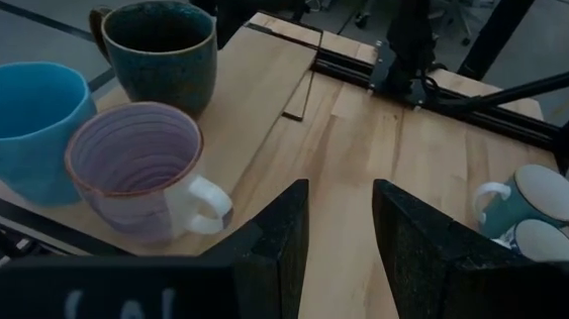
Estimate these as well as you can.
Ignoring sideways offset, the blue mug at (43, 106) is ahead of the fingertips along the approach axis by 17.1 cm.
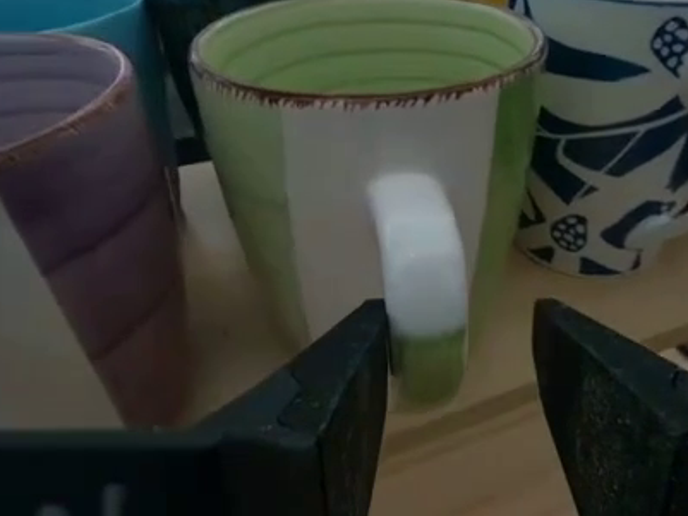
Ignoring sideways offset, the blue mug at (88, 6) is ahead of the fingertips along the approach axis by 14.0 cm.
